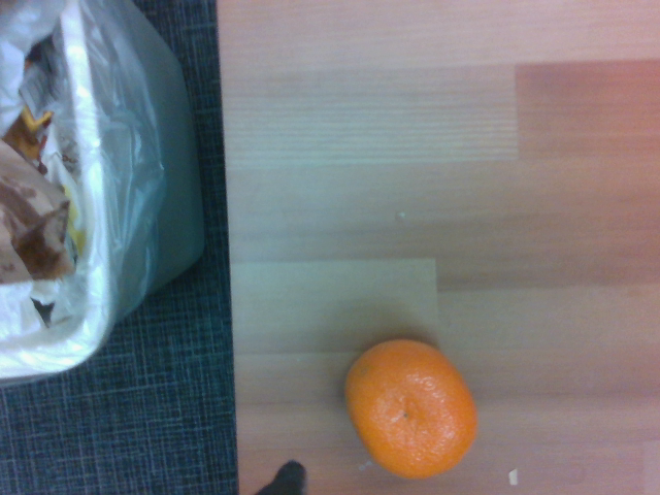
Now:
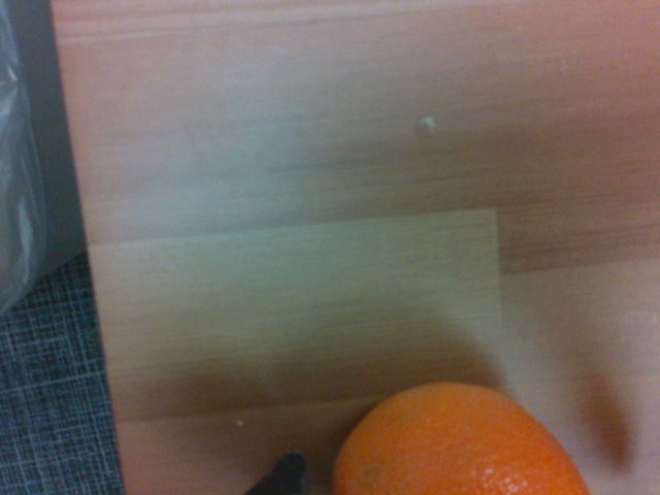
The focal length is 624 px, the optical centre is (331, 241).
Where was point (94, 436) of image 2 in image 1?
[148, 437]
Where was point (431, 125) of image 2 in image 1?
[403, 216]
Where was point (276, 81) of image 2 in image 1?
[328, 190]
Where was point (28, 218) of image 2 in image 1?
[151, 252]
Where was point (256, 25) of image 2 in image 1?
[320, 163]
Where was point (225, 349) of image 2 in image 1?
[294, 321]
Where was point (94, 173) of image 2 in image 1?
[237, 230]
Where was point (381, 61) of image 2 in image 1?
[380, 183]
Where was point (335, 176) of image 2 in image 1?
[354, 237]
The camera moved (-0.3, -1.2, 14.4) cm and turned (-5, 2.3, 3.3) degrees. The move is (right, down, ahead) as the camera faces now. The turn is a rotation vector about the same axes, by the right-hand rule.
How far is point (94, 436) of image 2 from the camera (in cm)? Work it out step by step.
Same point in image 1: (148, 437)
Lens distortion: small
Without the rotation = (148, 437) rotated by (5, -2.3, -3.3) degrees = (135, 391)
Parallax in y = 391 − 436 = -45 px
Pixels from centre = 391 − 241 = 150 px
Depth = (focal length × move down − pixels from centre × move ahead) ÷ parallax = (624 × (-1.2) − 150 × 14.4) ÷ (-45) = (-748.8 − 2160) ÷ (-45) = -2908.8 ÷ (-45) = 64.6 cm
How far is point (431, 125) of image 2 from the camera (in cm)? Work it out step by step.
Same point in image 1: (403, 216)
Lens distortion: small
Without the rotation = (403, 216) rotated by (5, -2.3, -3.3) degrees = (375, 158)
Parallax in x = 375 − 431 = -56 px
Pixels from centre = 375 − 331 = 44 px
Depth = (focal length × move right − pixels from centre × move ahead) ÷ parallax = (624 × (-0.3) − 44 × 14.4) ÷ (-56) = (-187.2 − 633.6) ÷ (-56) = -820.8 ÷ (-56) = 14.7 cm
